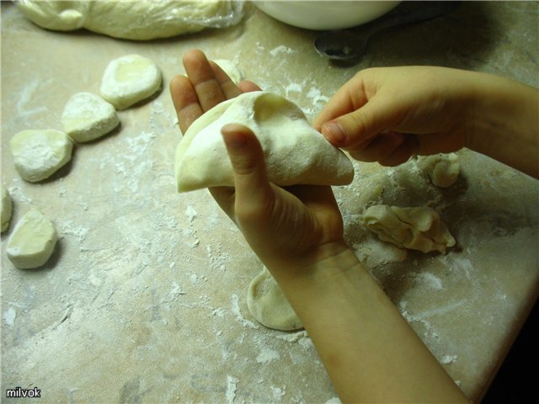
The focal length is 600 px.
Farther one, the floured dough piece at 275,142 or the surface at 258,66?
The surface at 258,66

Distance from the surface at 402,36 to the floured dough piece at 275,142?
218 millimetres

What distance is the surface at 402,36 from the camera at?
505 millimetres

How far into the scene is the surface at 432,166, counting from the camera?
420 millimetres

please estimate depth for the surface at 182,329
388 millimetres

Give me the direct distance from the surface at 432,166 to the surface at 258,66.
170 millimetres

